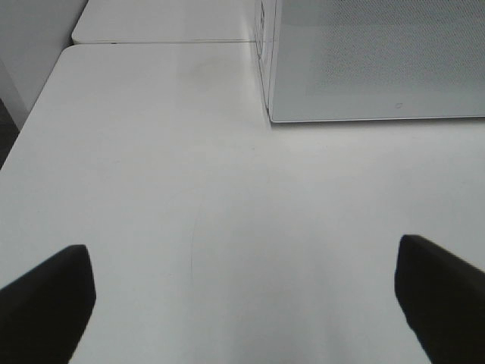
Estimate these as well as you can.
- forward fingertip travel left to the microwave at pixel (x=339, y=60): 0.378 metres
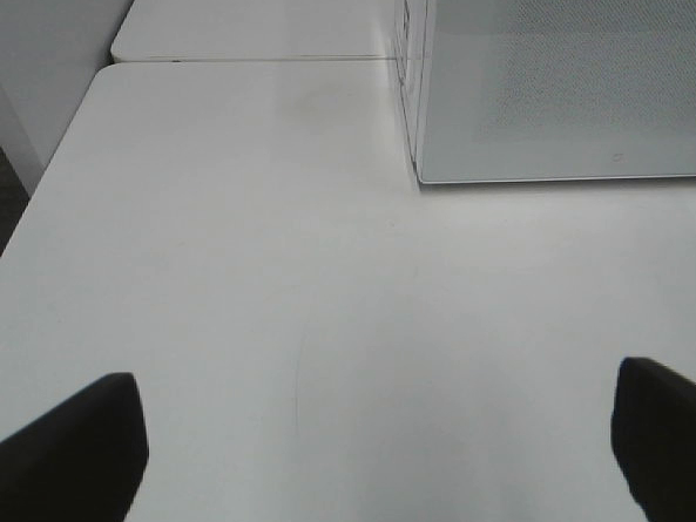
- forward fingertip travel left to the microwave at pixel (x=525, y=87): 0.378 metres
